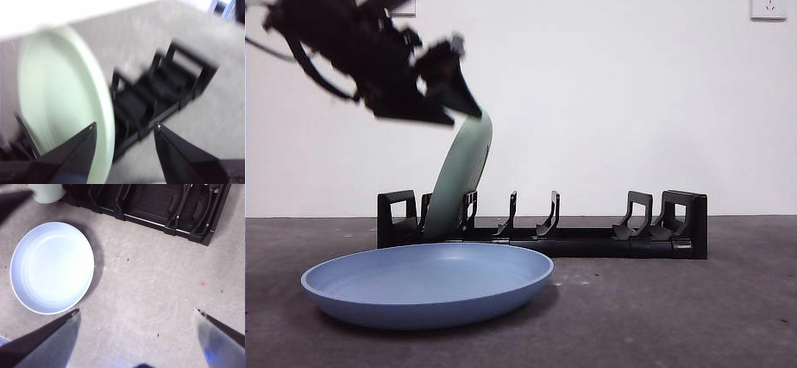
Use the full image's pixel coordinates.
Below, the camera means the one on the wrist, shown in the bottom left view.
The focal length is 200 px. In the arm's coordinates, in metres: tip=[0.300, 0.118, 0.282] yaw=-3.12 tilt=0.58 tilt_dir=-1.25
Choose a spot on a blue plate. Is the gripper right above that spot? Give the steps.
Blue plate: at (52, 268)
Going straight down, the gripper lands at: (164, 312)
Error right in the image: about -0.254 m
Error up in the image: about 0.097 m
Image right, in the arm's axes = (cos(yaw), sin(yaw)) = (cos(-3.12), sin(-3.12)) = (-1.000, -0.022)
Image up, in the arm's axes = (-sin(yaw), cos(yaw)) = (0.022, -1.000)
Move = error right * image right + error up * image up = -0.254 * (-1.000, -0.022) + 0.097 * (0.022, -1.000) = (0.256, -0.091) m
Target = tip + move = (0.300, 0.118) + (0.256, -0.091) = (0.556, 0.027) m
Distance to move = sqrt(0.256^2 + (-0.091)^2) = 0.272 m
Lined up (within 0.02 m)? 0.272 >= 0.02, so no
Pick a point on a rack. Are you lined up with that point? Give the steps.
Rack: at (151, 196)
Going straight down, the gripper lands at: (164, 312)
Error right in the image: about -0.025 m
Error up in the image: about 0.241 m
Image right, in the arm's axes = (cos(yaw), sin(yaw)) = (cos(-3.12), sin(-3.12)) = (-1.000, -0.022)
Image up, in the arm's axes = (-sin(yaw), cos(yaw)) = (0.022, -1.000)
Move = error right * image right + error up * image up = -0.025 * (-1.000, -0.022) + 0.241 * (0.022, -1.000) = (0.030, -0.240) m
Target = tip + move = (0.300, 0.118) + (0.030, -0.240) = (0.330, -0.122) m
Distance to move = sqrt(0.030^2 + (-0.240)^2) = 0.242 m
Lined up (within 0.02 m)? 0.242 >= 0.02, so no
